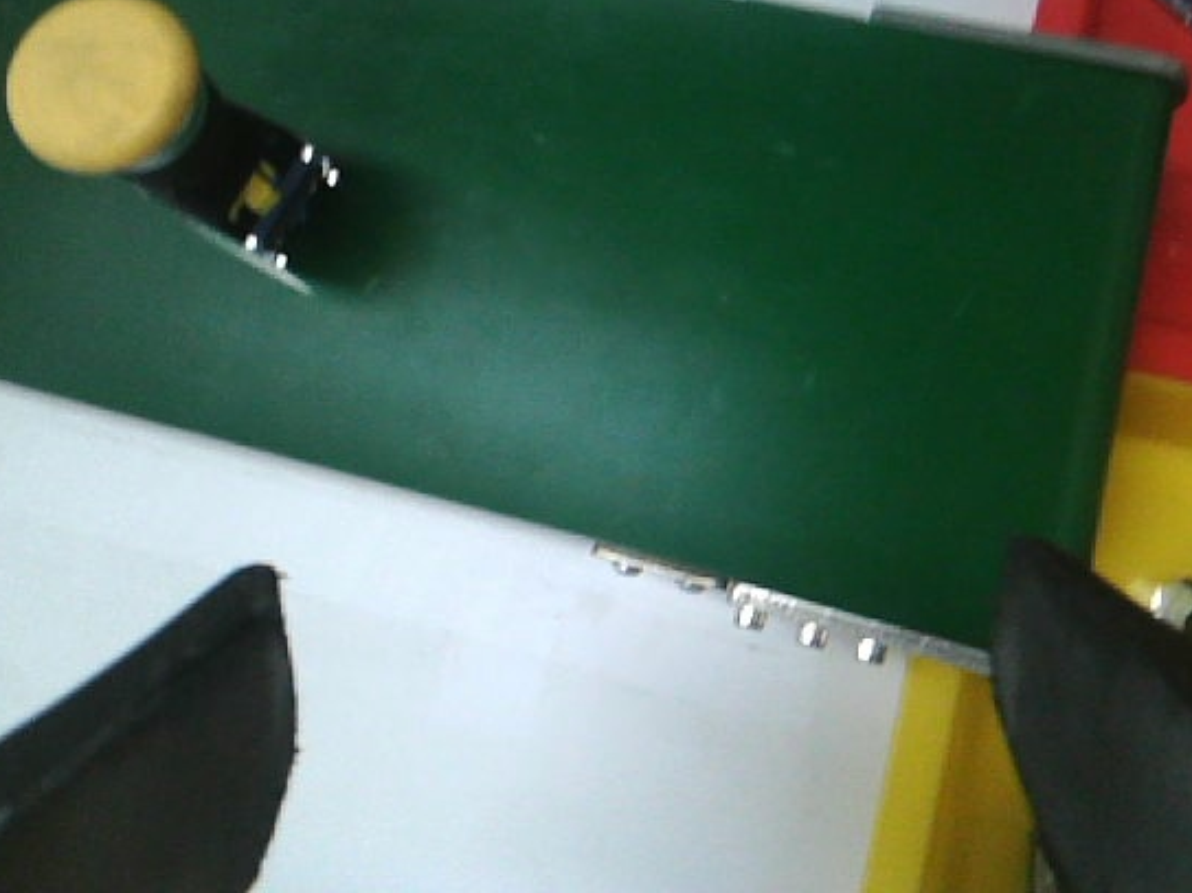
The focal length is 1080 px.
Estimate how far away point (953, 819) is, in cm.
30.0
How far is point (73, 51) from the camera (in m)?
0.206
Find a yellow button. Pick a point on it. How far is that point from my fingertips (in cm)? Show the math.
Where the fingertips would meet: at (660, 638), depth ≈ 11.7 cm
Yellow button: at (104, 69), depth ≈ 20.6 cm
Forward = object depth − fingertip depth = 20.6 − 11.7 = 8.9 cm
Right of the fingertips ≈ -10.3 cm
Down from the fingertips ≈ -8.3 cm
Distance = √(forward² + right² + down²) = √(8.9² + (-10.3)² + (-8.3)²) = 15.9 cm
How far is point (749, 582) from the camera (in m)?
0.250
